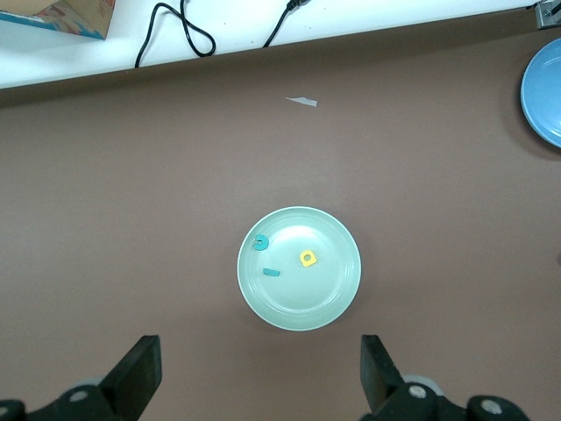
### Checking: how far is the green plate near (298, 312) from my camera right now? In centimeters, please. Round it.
The green plate near (298, 312) sits about 55cm away.

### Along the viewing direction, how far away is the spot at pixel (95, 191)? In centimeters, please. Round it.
Maybe 59cm.

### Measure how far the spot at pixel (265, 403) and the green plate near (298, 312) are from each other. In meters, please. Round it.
Roughly 0.16m in a straight line.

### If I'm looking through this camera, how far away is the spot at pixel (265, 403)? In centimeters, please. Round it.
It's roughly 56cm from the lens.

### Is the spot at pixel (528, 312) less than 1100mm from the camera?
Yep.

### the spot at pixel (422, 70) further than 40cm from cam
Yep.

